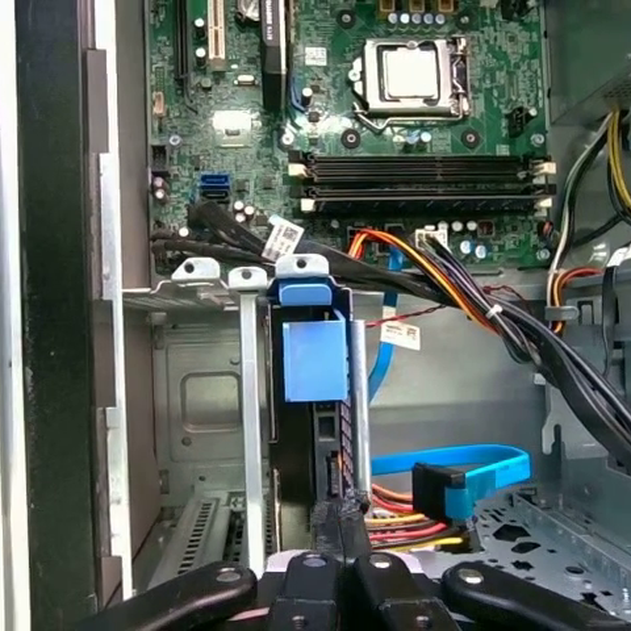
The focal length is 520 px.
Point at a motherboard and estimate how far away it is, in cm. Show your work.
Pixel: (337, 117)
Edge pixels: (150, 135), (546, 135)
Size in the image = 546 - 150 = 396 px
Real size: about 24.2 cm
Distance from the camera = focal length * real size / size in the image = 520 * 24.2 / 396 = 31.8 cm
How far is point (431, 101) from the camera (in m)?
0.314
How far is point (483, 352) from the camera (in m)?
0.337
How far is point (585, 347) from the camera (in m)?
0.279
